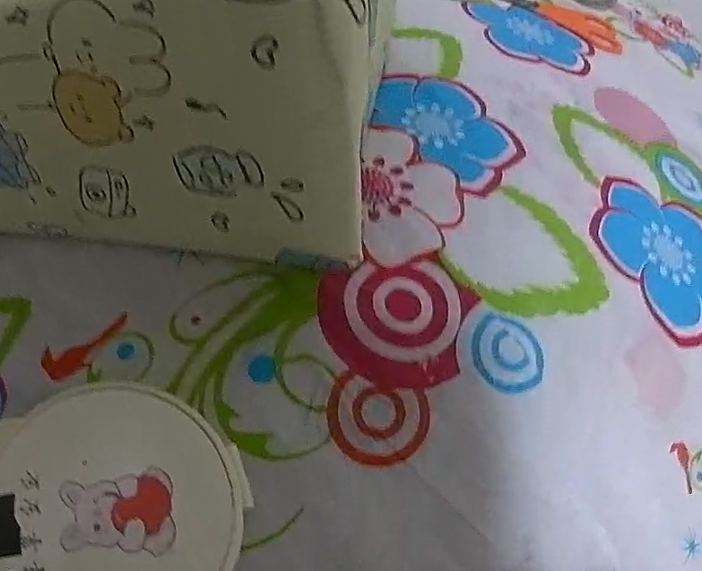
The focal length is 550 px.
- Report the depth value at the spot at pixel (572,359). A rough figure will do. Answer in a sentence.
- Measured from the camera, the spot at pixel (572,359) is 17cm away.
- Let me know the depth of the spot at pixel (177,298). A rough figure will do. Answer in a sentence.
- From the viewpoint of this photo, the spot at pixel (177,298) is 17cm away.
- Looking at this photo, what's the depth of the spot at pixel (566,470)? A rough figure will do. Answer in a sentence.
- Looking through the camera, the spot at pixel (566,470) is about 15cm away.
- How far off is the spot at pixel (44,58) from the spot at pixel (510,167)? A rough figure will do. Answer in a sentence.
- Measured in 3D, the distance from the spot at pixel (510,167) to the spot at pixel (44,58) is 18cm.
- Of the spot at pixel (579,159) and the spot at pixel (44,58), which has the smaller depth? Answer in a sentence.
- The spot at pixel (579,159) and the spot at pixel (44,58) differ in depth, and the closer of them is the spot at pixel (44,58).
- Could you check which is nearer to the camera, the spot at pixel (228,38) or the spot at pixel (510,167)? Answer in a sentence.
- Checking the spot at pixel (228,38) against the spot at pixel (510,167), the one with less depth is the spot at pixel (228,38).
